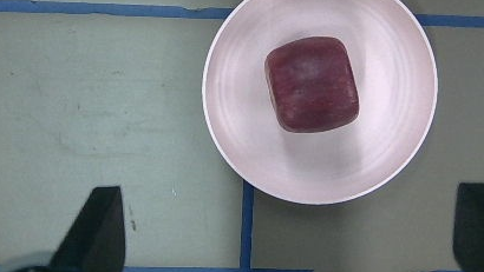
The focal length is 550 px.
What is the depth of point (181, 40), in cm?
47.1
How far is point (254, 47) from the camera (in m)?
0.466
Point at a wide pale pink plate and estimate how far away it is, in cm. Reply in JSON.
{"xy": [337, 165], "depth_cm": 48.3}
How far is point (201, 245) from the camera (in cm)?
49.7
